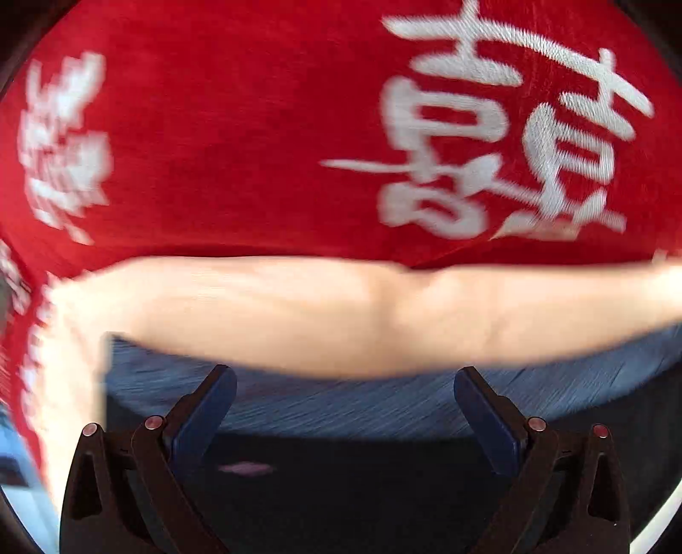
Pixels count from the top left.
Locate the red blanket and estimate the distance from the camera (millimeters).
213,149, 94 millimetres

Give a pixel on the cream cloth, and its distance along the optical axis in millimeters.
341,311, 141 millimetres

